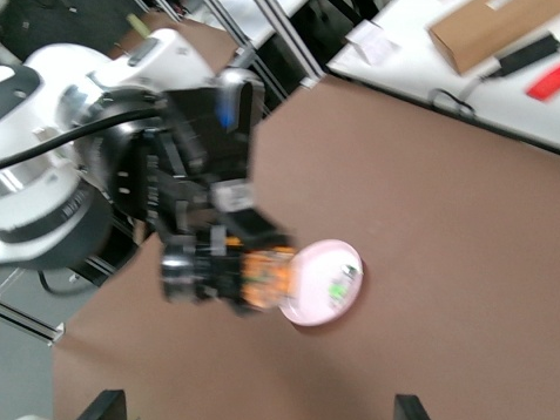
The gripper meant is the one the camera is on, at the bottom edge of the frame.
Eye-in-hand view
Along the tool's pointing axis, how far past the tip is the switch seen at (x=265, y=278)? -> 16.3 centimeters
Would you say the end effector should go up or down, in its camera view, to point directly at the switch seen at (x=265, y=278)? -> up
